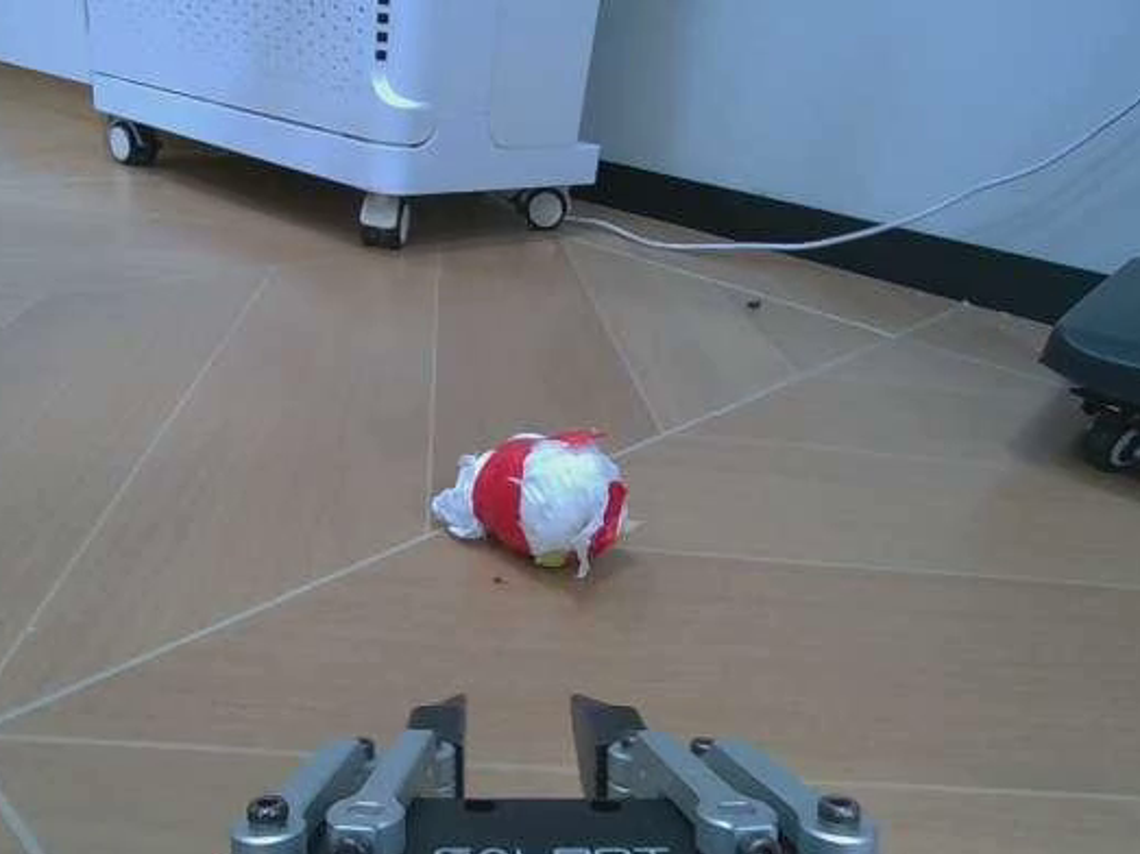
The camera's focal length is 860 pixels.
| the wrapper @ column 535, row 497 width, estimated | 5 cm |
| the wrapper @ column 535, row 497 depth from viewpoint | 35 cm |
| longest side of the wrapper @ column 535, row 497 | 8 cm |
